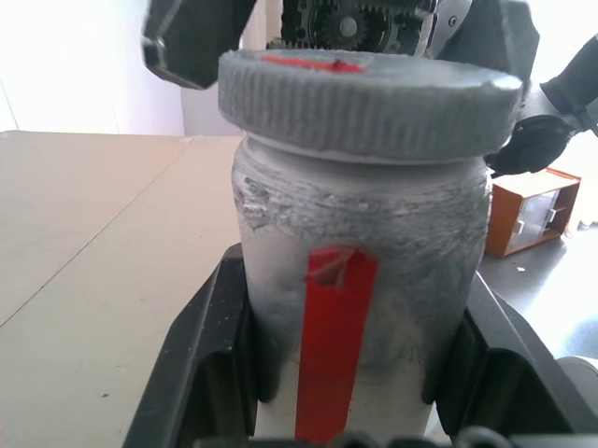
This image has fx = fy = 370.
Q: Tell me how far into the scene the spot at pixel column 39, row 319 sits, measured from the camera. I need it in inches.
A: 11.1 inches
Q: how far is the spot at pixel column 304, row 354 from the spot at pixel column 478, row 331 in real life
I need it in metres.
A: 0.030 metres
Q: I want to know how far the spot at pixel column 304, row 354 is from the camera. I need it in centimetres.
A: 6.1 centimetres
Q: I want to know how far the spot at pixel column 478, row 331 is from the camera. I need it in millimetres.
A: 62 millimetres
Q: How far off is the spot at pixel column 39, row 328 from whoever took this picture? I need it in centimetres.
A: 27.5 centimetres
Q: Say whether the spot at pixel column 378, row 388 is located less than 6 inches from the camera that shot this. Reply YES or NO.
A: YES
